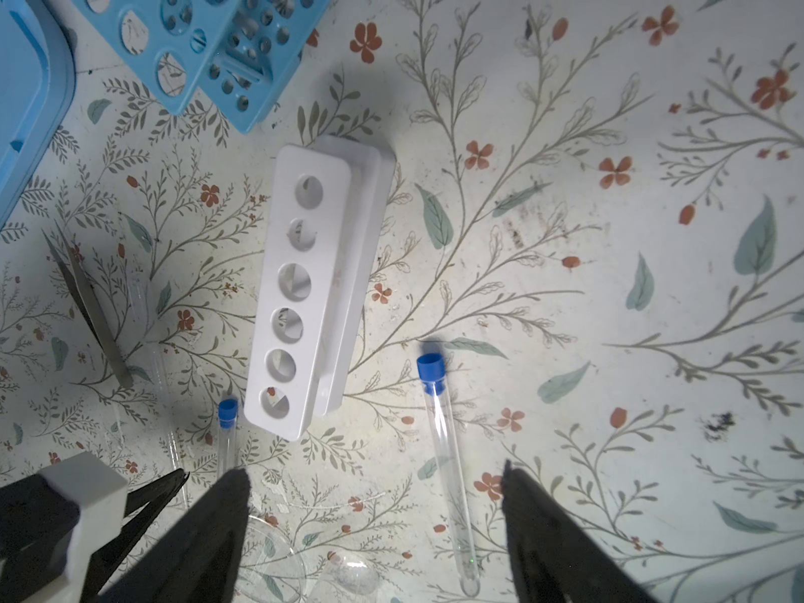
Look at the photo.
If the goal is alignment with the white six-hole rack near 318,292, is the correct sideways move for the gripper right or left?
Left.
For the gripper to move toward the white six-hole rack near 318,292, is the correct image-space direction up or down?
Up.
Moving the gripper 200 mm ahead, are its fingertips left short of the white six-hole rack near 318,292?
No.
